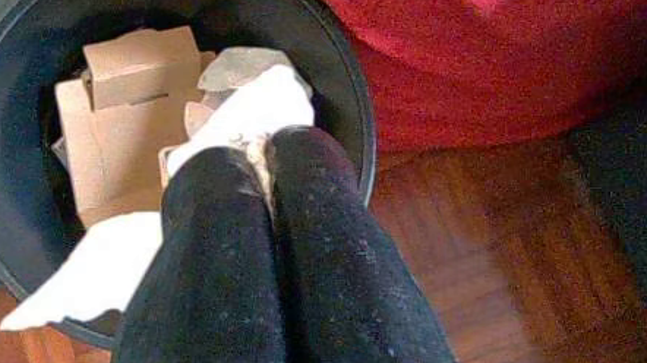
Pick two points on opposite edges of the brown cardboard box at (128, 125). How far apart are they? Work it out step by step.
Actual size ≈ 10.4 cm
Edges: (64, 137), (181, 116)
Size in the image = √((181 - 64)² + (137 - 116)²) = 119 px
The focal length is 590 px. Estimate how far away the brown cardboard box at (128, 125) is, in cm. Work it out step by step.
Depth = focal length · actual size / size in the image = 590 · 10.4 / 119 = 51.6 cm
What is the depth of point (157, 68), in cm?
51.4
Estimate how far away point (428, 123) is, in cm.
55.2
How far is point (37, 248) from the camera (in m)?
0.47
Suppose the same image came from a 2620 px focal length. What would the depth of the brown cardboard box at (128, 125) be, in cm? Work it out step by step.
Depth = focal length · actual size / size in the image = 2620 · 10.4 / 119 = 229.0 cm
